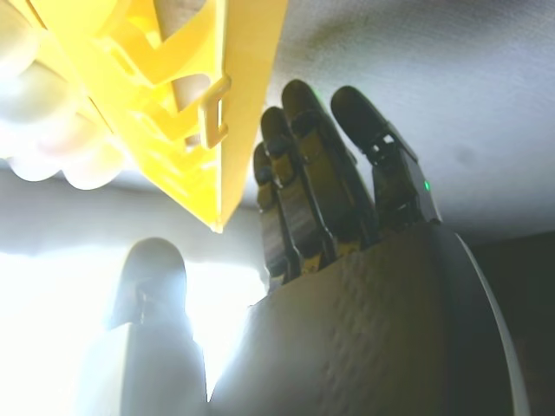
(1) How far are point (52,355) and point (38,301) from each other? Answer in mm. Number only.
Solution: 76
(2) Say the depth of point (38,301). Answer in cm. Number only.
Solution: 38.3
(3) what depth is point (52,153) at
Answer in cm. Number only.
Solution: 18.3
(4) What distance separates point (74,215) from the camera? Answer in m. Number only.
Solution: 0.403
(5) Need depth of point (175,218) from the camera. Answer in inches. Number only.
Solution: 17.2
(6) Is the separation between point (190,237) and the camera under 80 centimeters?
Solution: Yes.
